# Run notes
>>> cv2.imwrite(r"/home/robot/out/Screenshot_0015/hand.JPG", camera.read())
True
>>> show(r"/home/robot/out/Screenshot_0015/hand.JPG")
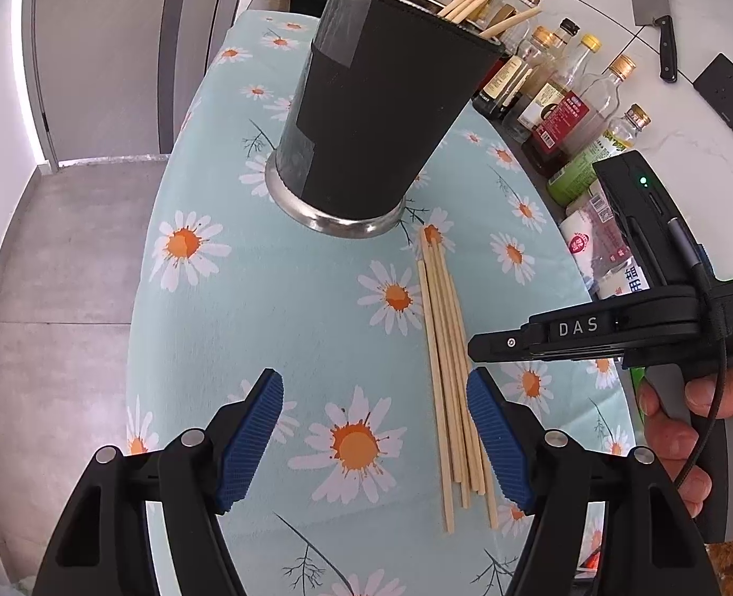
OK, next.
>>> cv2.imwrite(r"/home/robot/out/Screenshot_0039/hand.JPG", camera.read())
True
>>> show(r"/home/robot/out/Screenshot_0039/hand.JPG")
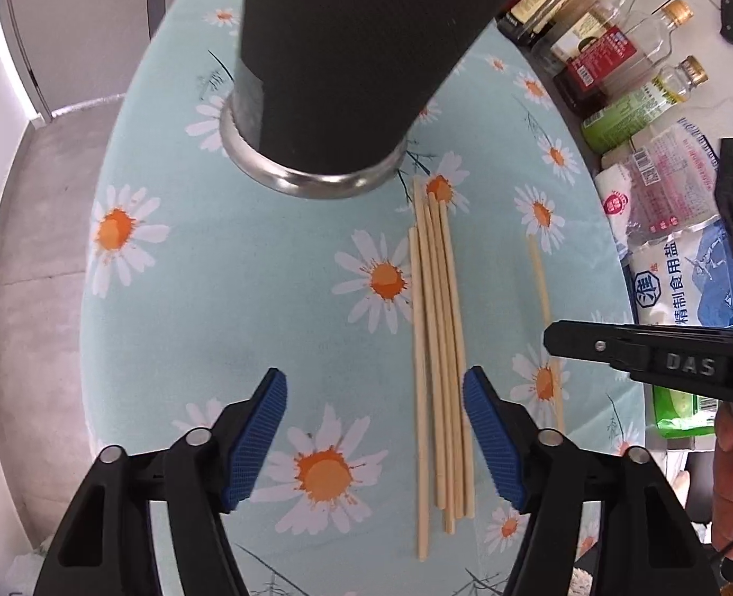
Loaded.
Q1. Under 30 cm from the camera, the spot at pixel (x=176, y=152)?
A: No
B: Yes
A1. B

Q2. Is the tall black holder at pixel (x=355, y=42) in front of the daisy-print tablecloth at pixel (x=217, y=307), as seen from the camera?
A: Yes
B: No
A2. A

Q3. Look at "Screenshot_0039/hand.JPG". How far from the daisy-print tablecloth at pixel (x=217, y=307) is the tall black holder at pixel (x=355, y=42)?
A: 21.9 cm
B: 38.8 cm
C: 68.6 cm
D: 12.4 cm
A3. D

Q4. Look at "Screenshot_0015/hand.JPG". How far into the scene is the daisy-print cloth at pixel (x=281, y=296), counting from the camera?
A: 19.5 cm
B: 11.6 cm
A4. A

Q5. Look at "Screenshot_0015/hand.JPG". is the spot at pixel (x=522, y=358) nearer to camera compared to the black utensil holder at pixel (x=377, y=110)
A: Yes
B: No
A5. B

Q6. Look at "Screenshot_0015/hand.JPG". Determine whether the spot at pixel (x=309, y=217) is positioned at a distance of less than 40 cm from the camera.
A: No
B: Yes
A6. B

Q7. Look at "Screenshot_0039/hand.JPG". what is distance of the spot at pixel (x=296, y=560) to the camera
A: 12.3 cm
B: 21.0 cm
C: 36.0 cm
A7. A

